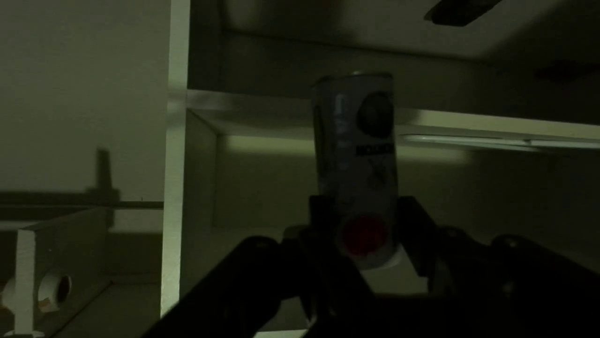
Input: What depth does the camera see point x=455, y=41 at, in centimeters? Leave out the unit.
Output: 58.9
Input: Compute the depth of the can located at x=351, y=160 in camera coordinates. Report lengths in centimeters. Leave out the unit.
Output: 15.3
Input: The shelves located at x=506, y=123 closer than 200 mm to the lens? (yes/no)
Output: No
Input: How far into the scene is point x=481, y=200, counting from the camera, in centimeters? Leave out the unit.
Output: 72.7
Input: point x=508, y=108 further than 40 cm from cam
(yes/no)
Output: Yes
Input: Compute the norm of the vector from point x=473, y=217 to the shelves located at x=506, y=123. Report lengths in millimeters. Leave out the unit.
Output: 486
